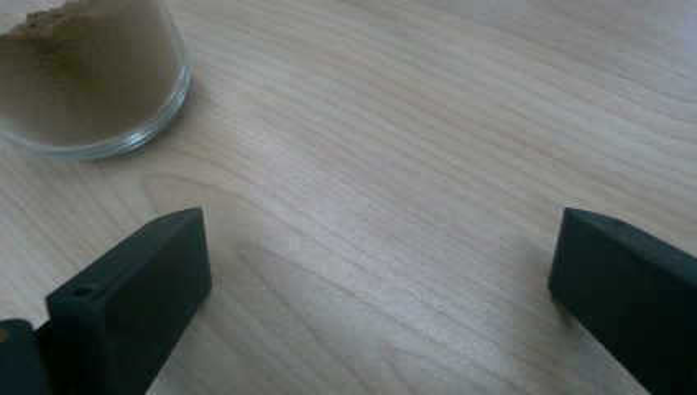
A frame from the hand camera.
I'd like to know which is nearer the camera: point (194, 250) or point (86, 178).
point (194, 250)
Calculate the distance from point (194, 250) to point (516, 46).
4.7 in
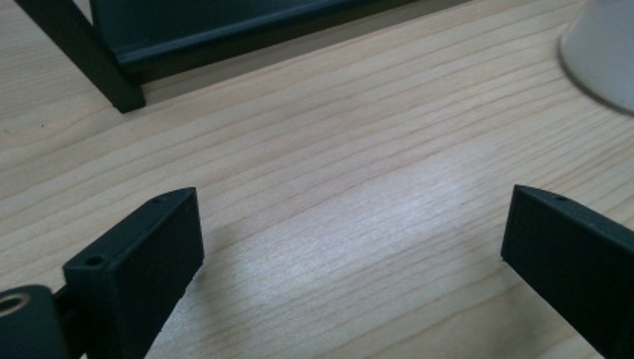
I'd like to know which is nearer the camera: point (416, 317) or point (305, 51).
point (416, 317)
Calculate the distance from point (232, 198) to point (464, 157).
2.3 in
